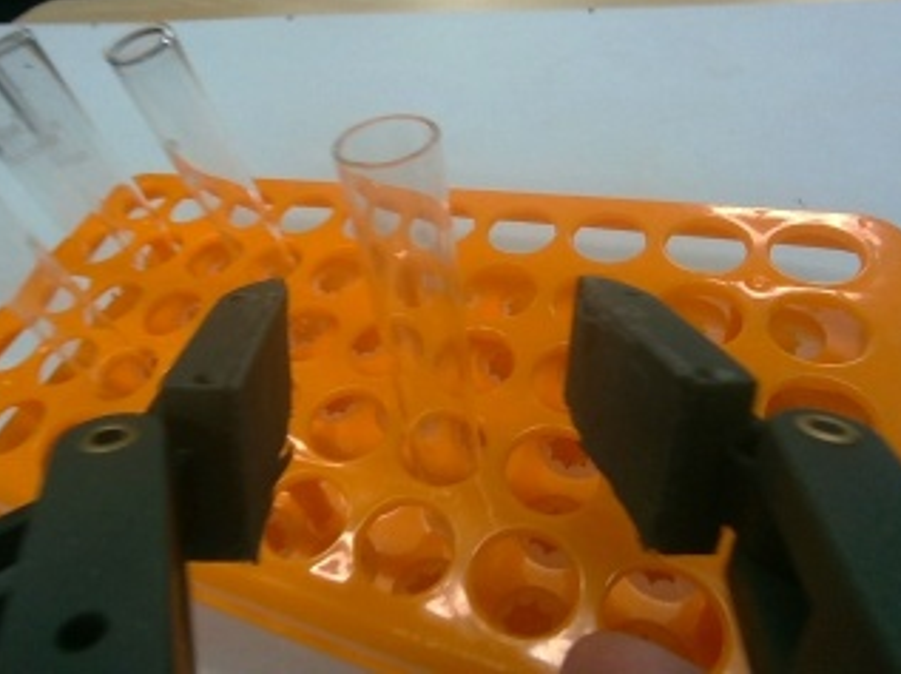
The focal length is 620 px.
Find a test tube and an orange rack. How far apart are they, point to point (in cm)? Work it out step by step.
Test tube: pixel (146, 55), depth ≈ 12.6 cm
Orange rack: pixel (422, 575), depth ≈ 11.6 cm
Offset across the image ≈ 11.7 cm
Depth offset = 12.6 - 11.6 = 1.0 cm
Straight-line distance = √(offset across the image² + depth offset²) = √(11.7² + 1.0²) = 11.7 cm
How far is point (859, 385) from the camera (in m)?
0.117
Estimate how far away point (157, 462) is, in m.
0.068
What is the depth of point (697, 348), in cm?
7.8
